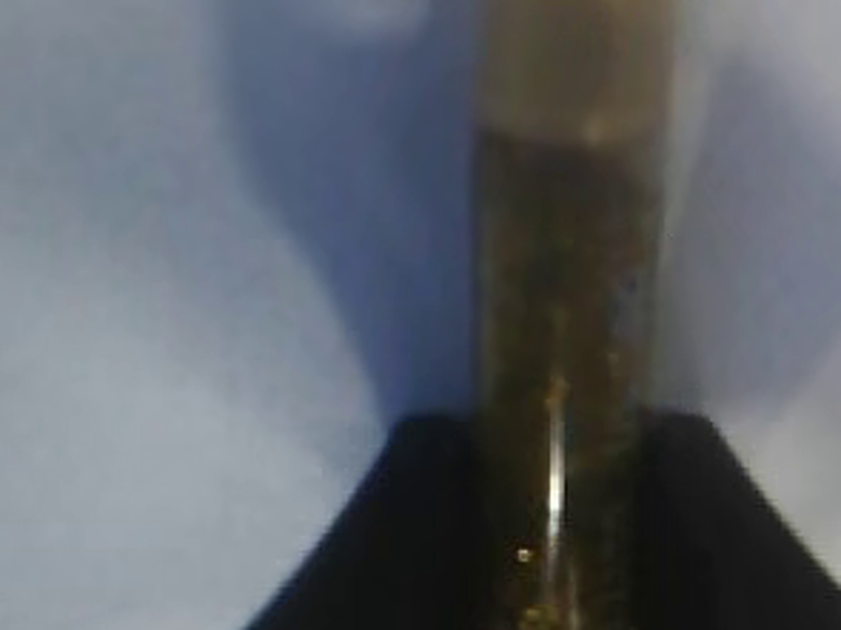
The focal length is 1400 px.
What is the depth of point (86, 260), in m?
0.11
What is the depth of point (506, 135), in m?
0.10
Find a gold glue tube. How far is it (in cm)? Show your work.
Pixel: (577, 220)
Endpoints: (476, 247), (656, 251)
Size in pixels = √((656 - 476)² + (251 - 247)²) = 180 px
True size ≈ 1.3 cm
Depth = focal length · true size / size in pixels = 1400 · 1.3 / 180 = 10.1 cm
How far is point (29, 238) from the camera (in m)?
0.11
